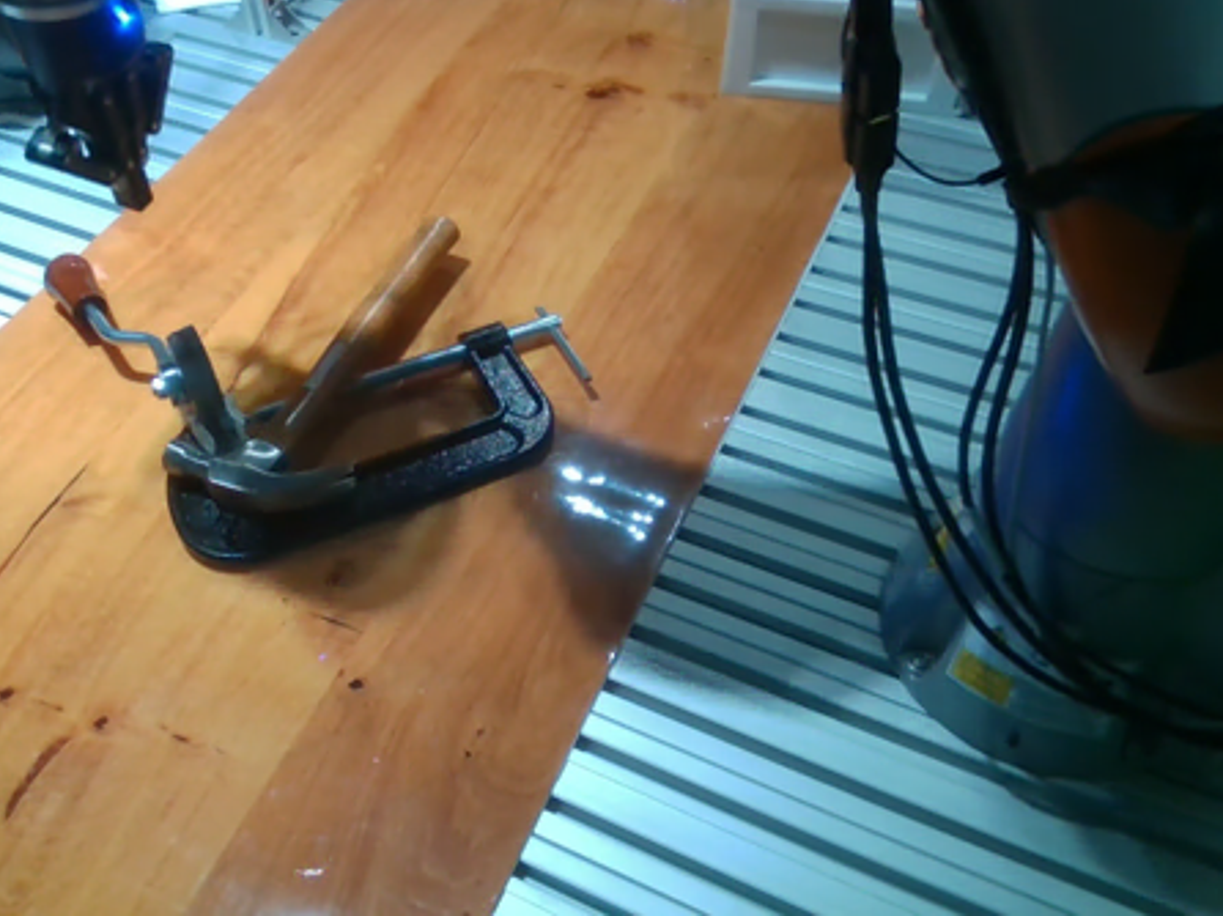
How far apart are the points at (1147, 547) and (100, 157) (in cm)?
65.5
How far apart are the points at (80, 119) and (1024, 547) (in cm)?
59.7
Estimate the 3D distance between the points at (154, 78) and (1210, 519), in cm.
67.1
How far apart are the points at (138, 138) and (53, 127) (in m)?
0.07
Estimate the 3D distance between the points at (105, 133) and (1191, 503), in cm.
65.6
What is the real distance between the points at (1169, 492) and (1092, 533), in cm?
4.3
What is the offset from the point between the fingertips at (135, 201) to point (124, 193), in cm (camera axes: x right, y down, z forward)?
0.1, -0.1, -2.7
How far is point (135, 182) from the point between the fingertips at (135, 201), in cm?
2.9
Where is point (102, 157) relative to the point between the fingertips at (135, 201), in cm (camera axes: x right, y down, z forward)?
-0.7, -2.0, -4.9
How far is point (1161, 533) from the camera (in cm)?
65.1
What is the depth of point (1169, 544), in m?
0.65
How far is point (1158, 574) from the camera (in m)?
0.65
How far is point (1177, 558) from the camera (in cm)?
65.0
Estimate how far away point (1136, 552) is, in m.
0.65
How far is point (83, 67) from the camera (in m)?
0.72
